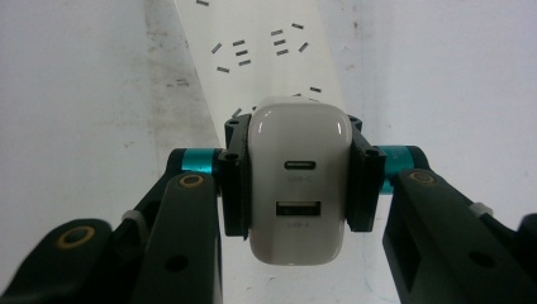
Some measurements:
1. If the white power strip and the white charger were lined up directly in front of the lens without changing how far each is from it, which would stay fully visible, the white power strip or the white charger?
The white charger
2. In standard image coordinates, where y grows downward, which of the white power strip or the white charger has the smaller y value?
The white power strip
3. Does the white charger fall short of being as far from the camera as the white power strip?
Yes
